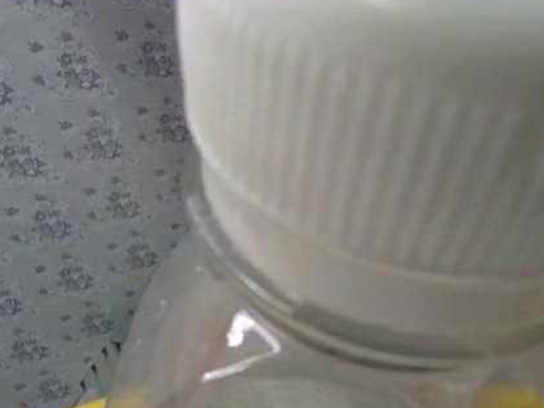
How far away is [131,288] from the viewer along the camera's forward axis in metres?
0.727

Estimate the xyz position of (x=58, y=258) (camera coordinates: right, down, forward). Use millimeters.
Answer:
(-263, 67, 650)

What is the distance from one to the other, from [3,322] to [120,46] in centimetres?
36.8

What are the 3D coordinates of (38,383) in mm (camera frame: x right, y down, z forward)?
(-320, 248, 719)

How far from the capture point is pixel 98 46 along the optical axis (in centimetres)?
56.5

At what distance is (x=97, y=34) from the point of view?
559 mm

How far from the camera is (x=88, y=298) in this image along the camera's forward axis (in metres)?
0.698

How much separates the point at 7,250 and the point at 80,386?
0.840ft

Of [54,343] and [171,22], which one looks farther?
[54,343]

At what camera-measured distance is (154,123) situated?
637 mm

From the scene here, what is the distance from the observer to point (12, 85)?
0.540m

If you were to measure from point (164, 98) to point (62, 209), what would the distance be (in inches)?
7.07

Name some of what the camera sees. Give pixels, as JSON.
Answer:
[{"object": "white cap", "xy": [454, 96]}]

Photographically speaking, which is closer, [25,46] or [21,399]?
[25,46]

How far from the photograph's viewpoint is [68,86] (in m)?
0.568

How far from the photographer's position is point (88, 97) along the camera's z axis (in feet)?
1.912

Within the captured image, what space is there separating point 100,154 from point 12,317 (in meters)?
0.234
